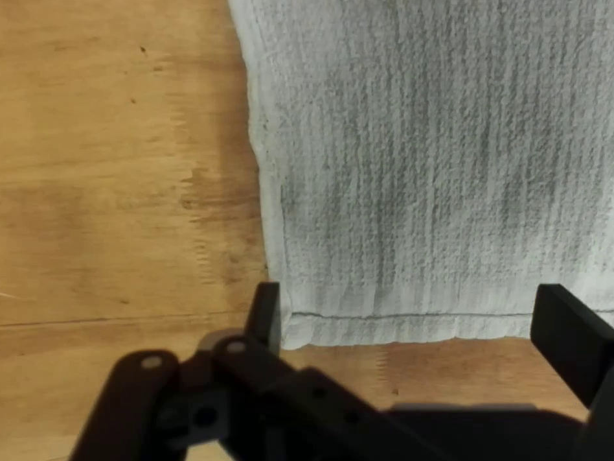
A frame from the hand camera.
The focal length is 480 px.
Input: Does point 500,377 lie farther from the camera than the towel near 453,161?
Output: Yes.
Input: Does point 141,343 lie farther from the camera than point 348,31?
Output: Yes.
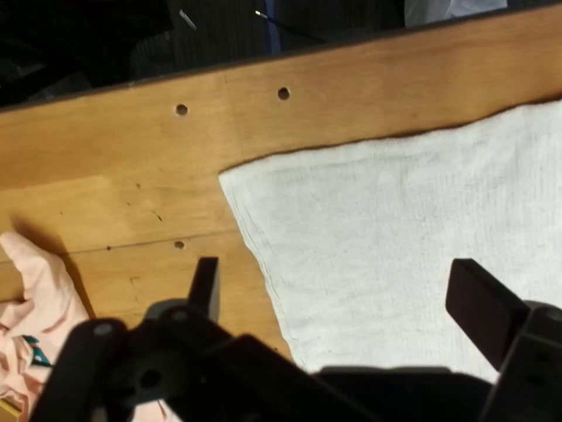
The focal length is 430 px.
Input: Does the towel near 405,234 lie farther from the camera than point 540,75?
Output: Yes.
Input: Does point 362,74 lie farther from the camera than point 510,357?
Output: Yes.
